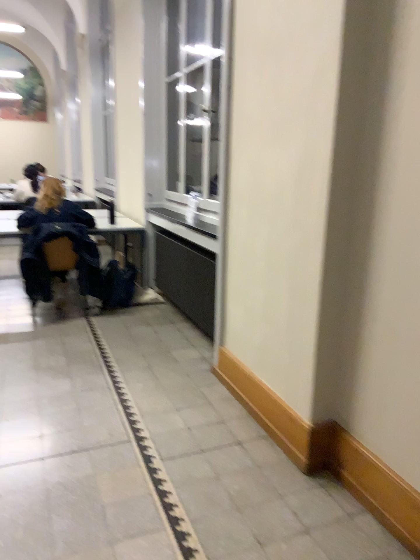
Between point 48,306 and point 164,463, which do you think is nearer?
point 164,463

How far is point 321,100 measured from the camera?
1814 millimetres

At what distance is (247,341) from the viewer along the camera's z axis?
2547 mm

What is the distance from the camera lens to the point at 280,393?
7.41 ft

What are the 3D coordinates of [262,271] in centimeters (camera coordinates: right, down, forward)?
(27, -1, 233)

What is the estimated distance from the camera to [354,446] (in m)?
1.93

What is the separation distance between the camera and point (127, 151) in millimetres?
4793

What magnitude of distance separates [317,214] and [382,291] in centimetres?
41

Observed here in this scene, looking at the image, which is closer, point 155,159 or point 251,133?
point 251,133

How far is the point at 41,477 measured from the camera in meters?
1.98

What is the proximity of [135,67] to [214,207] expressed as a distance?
2.14 meters

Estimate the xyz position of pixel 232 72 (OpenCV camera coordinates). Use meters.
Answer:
(0.12, -1.09, 2.51)

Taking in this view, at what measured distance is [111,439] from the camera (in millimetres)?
2256

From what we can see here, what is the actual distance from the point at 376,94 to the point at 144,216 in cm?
304

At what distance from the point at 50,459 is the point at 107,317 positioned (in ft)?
6.65

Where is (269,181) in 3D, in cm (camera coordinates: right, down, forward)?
(29, -44, 222)

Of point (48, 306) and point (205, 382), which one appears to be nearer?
point (205, 382)

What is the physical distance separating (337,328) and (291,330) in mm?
218

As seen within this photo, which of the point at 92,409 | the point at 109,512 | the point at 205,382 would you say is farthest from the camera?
the point at 205,382

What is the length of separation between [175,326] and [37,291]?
119cm

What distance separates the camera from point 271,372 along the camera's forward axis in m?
2.33

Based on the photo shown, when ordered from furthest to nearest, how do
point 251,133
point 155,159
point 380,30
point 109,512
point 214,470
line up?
point 155,159 → point 251,133 → point 214,470 → point 109,512 → point 380,30

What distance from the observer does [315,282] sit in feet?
6.48
